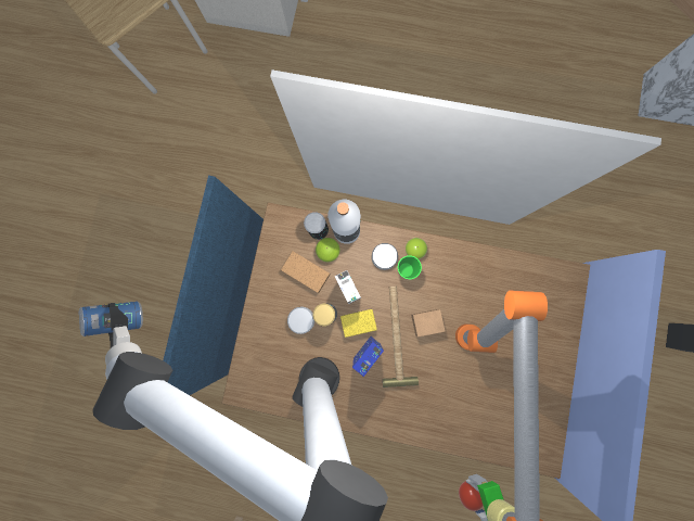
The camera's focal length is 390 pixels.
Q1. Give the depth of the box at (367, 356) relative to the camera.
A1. Approx. 1.07 m

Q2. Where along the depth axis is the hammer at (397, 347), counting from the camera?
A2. Approx. 1.23 m

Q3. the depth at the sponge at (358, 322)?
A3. Approx. 1.23 m

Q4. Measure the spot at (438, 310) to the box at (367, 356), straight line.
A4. Approx. 0.29 m

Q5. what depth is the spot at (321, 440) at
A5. Approx. 0.67 m

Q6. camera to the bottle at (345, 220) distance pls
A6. Approx. 1.03 m

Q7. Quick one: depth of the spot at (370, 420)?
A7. Approx. 1.23 m

